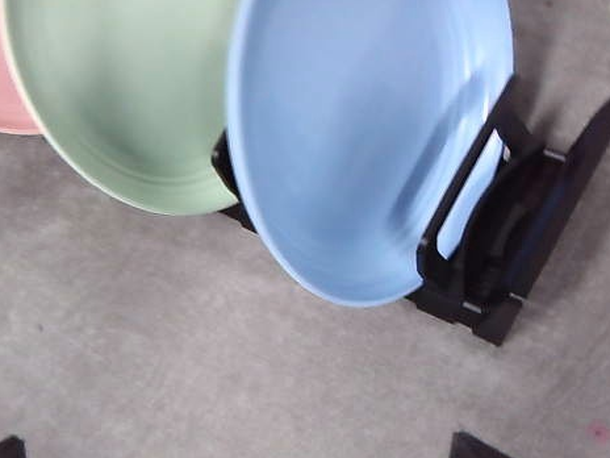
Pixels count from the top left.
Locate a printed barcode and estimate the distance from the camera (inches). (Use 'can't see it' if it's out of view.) can't see it
